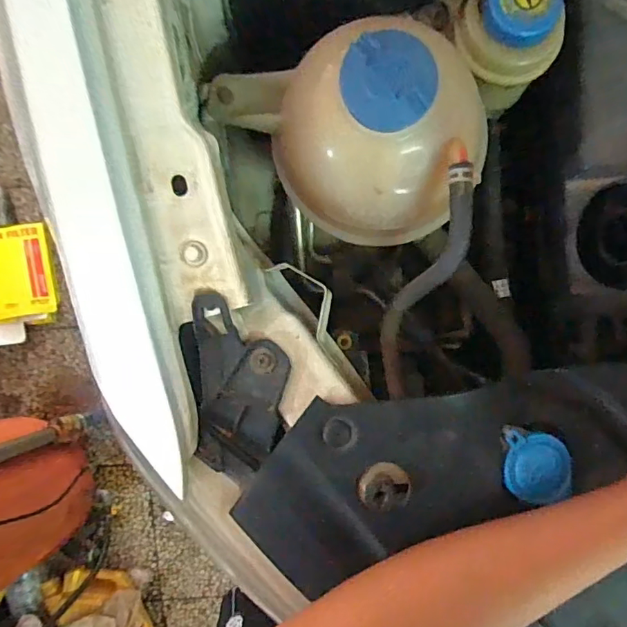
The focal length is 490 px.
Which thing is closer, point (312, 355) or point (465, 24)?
point (312, 355)

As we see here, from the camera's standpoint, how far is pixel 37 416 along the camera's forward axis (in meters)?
1.405

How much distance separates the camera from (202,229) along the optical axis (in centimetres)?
34.3

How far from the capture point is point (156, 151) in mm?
343

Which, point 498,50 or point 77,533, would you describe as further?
point 77,533

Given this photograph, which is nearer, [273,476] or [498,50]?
[273,476]

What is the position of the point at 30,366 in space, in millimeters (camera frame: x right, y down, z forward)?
(-766, 149, 1386)

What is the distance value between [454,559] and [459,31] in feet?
1.323

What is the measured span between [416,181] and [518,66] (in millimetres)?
143

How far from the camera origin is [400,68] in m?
0.311

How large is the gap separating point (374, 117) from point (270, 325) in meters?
0.154

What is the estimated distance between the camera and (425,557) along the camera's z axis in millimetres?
308

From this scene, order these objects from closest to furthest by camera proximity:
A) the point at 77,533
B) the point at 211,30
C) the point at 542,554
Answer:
1. the point at 542,554
2. the point at 211,30
3. the point at 77,533

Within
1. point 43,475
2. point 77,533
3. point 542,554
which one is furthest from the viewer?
point 77,533

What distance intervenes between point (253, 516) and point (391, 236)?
0.784 ft

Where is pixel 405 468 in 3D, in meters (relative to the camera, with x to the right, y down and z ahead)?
(0.067, 0.112, 0.341)

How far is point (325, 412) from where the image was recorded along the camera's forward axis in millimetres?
345

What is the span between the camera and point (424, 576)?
30.1cm

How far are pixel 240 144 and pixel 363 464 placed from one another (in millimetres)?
363

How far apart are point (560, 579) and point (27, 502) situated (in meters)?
1.062

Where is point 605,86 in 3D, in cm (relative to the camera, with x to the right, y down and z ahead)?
(25.1, -19.2, 42.3)

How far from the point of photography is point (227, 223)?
0.337 metres

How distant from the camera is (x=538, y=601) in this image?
29.3 cm
